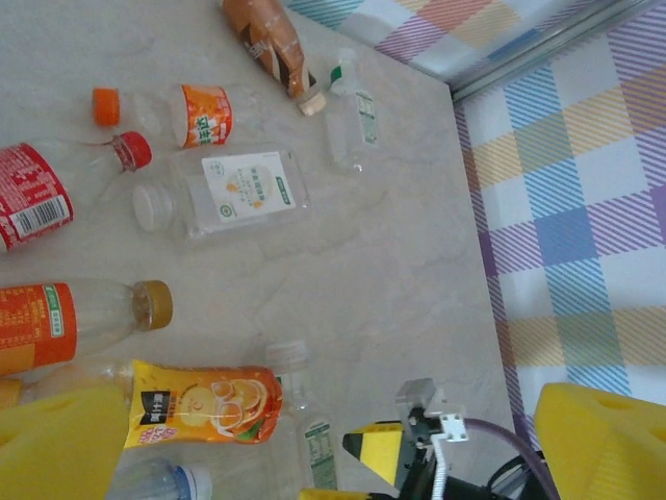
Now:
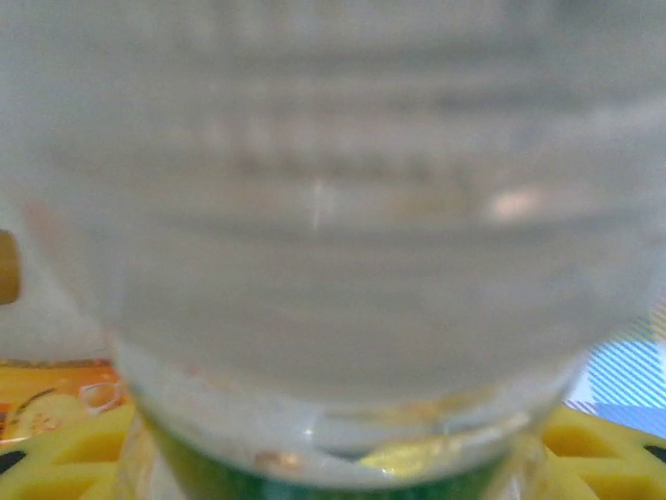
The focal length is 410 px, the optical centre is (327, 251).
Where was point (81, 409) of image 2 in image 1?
[213, 398]
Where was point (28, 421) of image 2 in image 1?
[186, 402]
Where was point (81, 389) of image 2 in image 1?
[211, 385]
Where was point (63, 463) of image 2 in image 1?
on the gripper
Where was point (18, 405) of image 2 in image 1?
[180, 392]
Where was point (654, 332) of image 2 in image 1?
[621, 358]
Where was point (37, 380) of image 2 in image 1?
[187, 378]
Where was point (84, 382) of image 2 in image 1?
[212, 381]
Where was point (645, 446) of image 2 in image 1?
on the gripper
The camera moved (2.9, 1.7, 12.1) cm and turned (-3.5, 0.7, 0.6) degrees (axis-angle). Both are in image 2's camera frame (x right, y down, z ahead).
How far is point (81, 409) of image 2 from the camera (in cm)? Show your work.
Same point in image 1: (213, 398)
Lens distortion: small
With the camera's turn undone = (213, 398) rotated by (3.5, -0.7, -0.6) degrees = (211, 372)
Shift in x = 211 - 81 = 130 px
Pixels from centre = 211 - 327 = -116 px
Depth = (focal length * move right - pixels from centre * move ahead) / shift = (410 * 2.9 - (-116) * 12.1) / 130 = (1189 - (-1403.6)) / 130 = 2592.6 / 130 = 19.9 cm
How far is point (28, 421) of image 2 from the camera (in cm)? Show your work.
Same point in image 1: (186, 402)
Lens distortion: small
With the camera's turn undone = (186, 402) rotated by (3.5, -0.7, -0.6) degrees = (185, 376)
Shift in x = 185 - 28 = 157 px
Pixels from centre = 185 - 327 = -142 px
Depth = (focal length * move right - pixels from centre * move ahead) / shift = (410 * 2.9 - (-142) * 12.1) / 157 = (1189 - (-1718.2)) / 157 = 2907.2 / 157 = 18.5 cm
